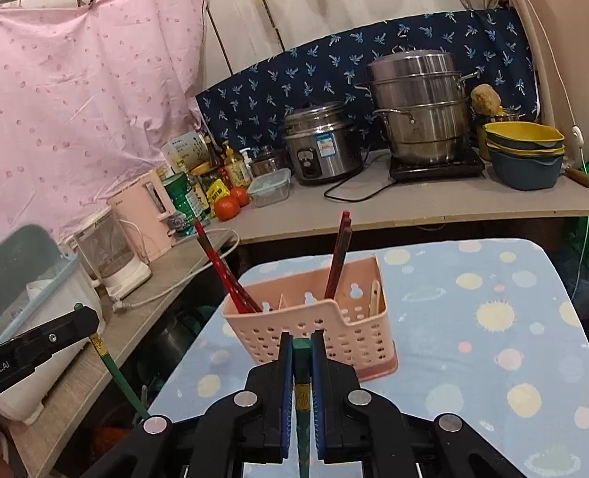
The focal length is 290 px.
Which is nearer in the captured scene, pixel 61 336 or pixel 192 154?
pixel 61 336

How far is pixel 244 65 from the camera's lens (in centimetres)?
119.8

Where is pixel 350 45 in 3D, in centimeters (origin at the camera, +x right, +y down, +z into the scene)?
(20.3, -74.7, 92.3)

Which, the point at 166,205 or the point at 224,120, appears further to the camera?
the point at 224,120

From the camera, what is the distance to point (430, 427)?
0.06m

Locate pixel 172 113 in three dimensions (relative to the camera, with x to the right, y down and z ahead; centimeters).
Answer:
(-53.7, -56.7, 113.5)

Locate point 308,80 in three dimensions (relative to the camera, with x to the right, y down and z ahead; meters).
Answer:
(0.053, -0.646, 1.058)

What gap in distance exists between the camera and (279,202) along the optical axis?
3.173 feet

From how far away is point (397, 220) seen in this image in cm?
62.5

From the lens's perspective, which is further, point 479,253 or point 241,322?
point 479,253

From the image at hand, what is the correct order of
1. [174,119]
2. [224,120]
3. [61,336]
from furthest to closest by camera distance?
1. [224,120]
2. [174,119]
3. [61,336]

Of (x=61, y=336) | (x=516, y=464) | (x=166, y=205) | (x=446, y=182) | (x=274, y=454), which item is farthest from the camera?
(x=166, y=205)

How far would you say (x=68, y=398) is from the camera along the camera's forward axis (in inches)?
14.66

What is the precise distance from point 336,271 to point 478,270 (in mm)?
313

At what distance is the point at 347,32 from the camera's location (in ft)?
2.95

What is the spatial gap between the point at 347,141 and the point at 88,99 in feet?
3.04

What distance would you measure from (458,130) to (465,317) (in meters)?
0.56

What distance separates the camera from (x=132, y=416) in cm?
62.8

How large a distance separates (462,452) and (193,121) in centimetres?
148.7

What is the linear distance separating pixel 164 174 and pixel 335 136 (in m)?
0.71

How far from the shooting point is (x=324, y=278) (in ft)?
1.15

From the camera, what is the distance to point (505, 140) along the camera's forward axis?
0.53 metres

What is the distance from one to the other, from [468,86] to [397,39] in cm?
30.8
